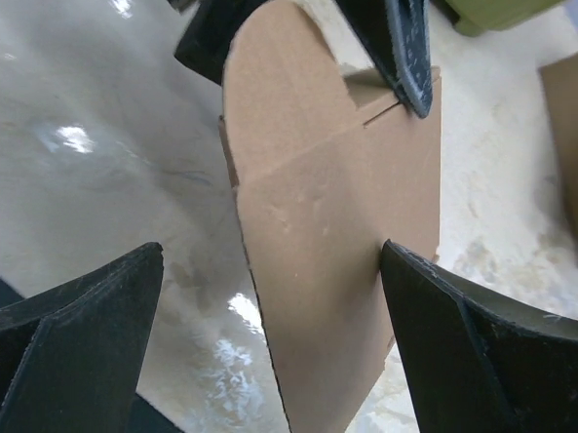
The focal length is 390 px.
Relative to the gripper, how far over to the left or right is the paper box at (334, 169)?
Right: 0.020m

